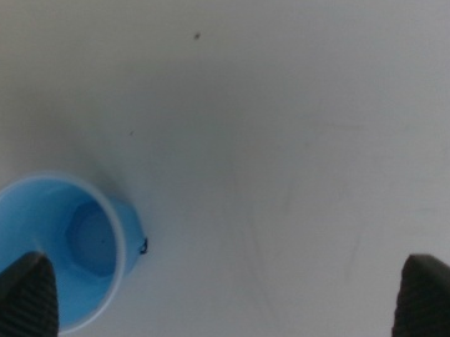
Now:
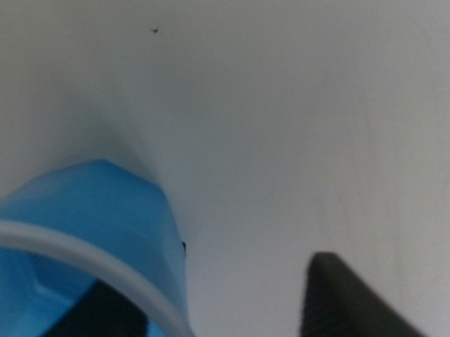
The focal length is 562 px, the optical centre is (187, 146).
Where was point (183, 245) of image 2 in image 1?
[145, 241]
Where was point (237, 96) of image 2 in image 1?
[170, 168]
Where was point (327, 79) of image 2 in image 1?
[211, 159]
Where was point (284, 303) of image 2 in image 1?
[198, 275]
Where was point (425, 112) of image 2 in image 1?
[259, 174]
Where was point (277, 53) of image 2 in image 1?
[188, 147]
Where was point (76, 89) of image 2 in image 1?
[98, 166]
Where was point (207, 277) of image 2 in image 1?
[158, 260]
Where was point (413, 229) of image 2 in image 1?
[260, 233]
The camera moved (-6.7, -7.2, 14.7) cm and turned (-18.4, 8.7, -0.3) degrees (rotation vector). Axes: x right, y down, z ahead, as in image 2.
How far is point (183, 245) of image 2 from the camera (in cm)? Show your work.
In image 1: (145, 241)
Lens distortion: small
Without the rotation = (145, 241) rotated by (18.4, -8.7, 0.3) degrees = (57, 58)
Shift in y = 58 − 245 = -187 px
Pixels from centre = 58 − 146 = -88 px
Depth = (focal length × move down − pixels from centre × move ahead) ÷ shift = (562 × (-7.2) − (-88) × 14.7) ÷ (-187) = (-4046.4 − (-1293.6)) ÷ (-187) = -2752.8 ÷ (-187) = 14.7 cm
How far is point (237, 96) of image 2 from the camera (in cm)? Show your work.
In image 1: (170, 168)
Lens distortion: small
Without the rotation = (170, 168) rotated by (18.4, -8.7, 0.3) degrees = (81, -19)
Shift in x = 81 − 237 = -156 px
Pixels from centre = 81 − 187 = -106 px
Depth = (focal length × move right − pixels from centre × move ahead) ÷ shift = (562 × (-6.7) − (-106) × 14.7) ÷ (-156) = (-3765.4 − (-1558.2)) ÷ (-156) = -2207.2 ÷ (-156) = 14.1 cm
